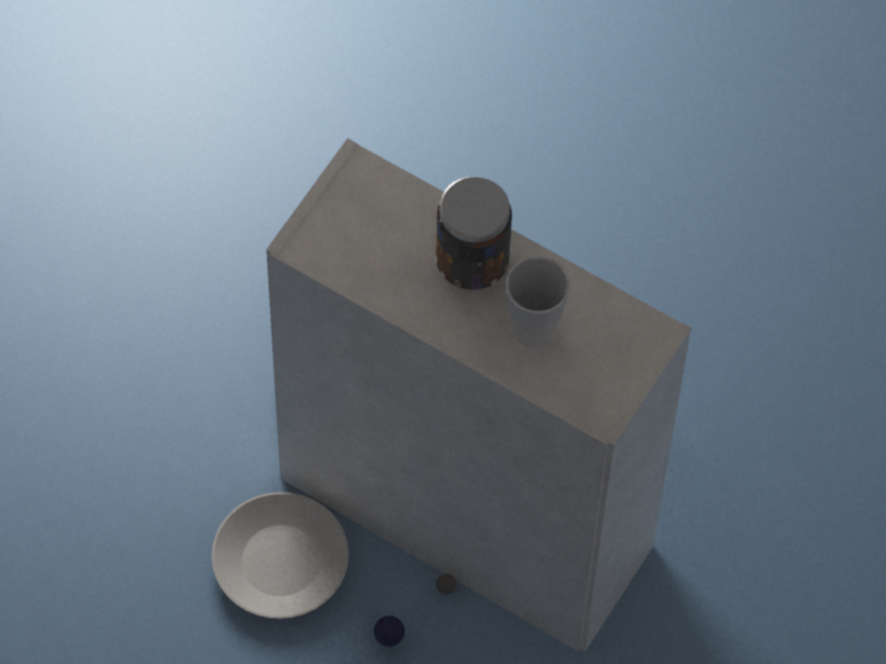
In three-dimensional space, how far apart are the point at <453, 494> and the ball at <389, 631> in m? Digits only.
Answer:
0.25
At what distance from the camera does the jar at <473, 233> appear in m? Digits only.
Answer:
4.01
What's the camera depth reading for the ball at <389, 631> in m? Digits only.
Answer:
4.58
Camera-to-point at <617, 271> range in m? Digits only.
Answer:
4.86
How far away does the plate at <280, 554> sit from the point where this was shot in m? Digits only.
Answer:
4.67
In this picture, how far from the camera is the point at <453, 494> in m? Digits only.
Answer:
4.42
